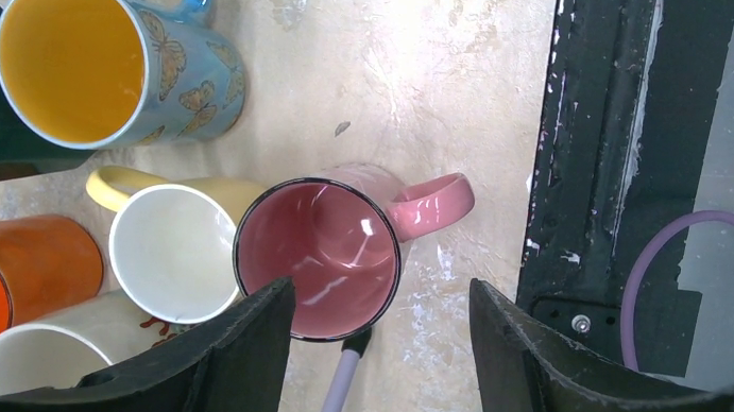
Query: Is the orange mug at <24, 261> located right or left of the gripper in the camera view?
Result: Left
Query: Please indicate whether the gripper jaws are to the right or left of the pink mug at <330, 225> in the image.
Result: Right
Query: Tell me whether the orange mug at <24, 261> needs to go down or up in the image to reach the blue butterfly mug at <121, 76>.
Result: Up
Query: in the frame, does the pink mug at <330, 225> sit left or right of the yellow handle at <121, 176>?
Result: Right
Query: When the blue butterfly mug at <121, 76> is moved to the pink mug at <330, 225>, does it go right or left in the photo?
Result: Right
Query: Toward the yellow handle at <121, 176>, does the blue butterfly mug at <121, 76> need to move up or down in the image?
Result: Down
Query: Would a 31cm forward shift leave the gripper's fingertips beyond the pink mug at <330, 225>? Write 1 for yes and 0 for no.
Result: 1
